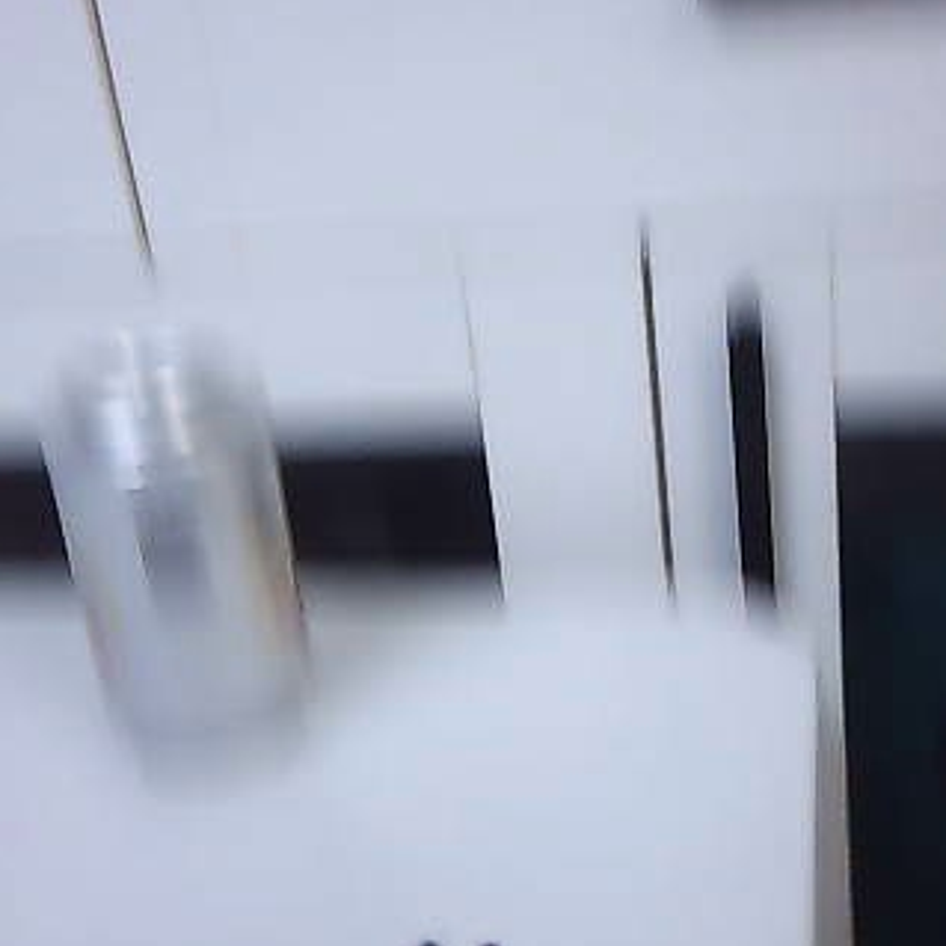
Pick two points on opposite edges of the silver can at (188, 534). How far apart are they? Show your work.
Physical span ~ 6.4 cm
Edge pixels: (70, 557), (285, 517)
Span in pixels = sqrt((285 - 70)**2 + (557 - 517)**2) = 219 px
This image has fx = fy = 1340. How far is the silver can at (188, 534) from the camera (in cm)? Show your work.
Distance = focal length * physical span / span in pixels = 1340 * 6.4 / 219 = 39.2 cm
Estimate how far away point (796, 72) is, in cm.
48.1
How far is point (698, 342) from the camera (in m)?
0.526
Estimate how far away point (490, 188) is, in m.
0.513
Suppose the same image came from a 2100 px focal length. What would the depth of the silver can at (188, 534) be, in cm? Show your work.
Distance = focal length * physical span / span in pixels = 2100 * 6.4 / 219 = 61.4 cm
